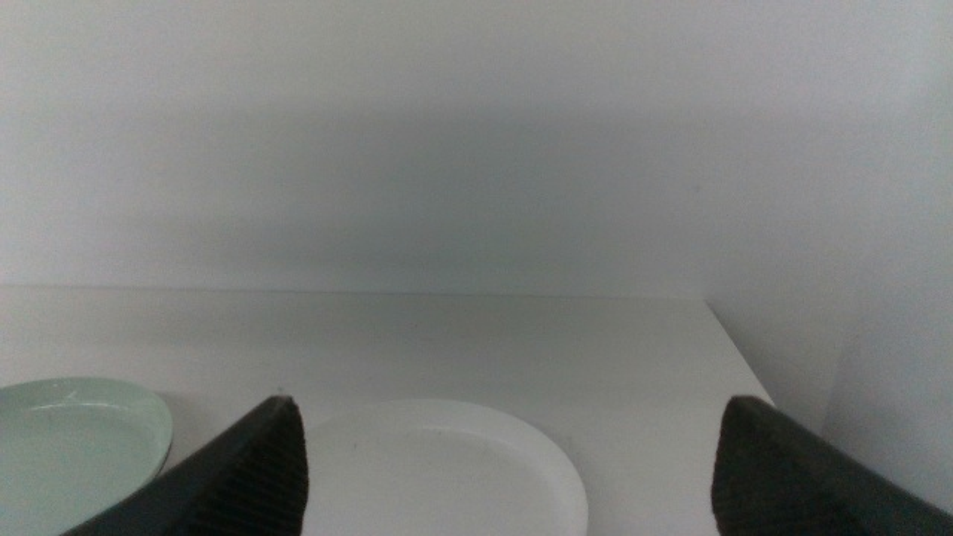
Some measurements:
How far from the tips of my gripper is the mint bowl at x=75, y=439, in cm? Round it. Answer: Approx. 42 cm
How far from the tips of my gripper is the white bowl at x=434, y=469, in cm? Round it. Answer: Approx. 32 cm
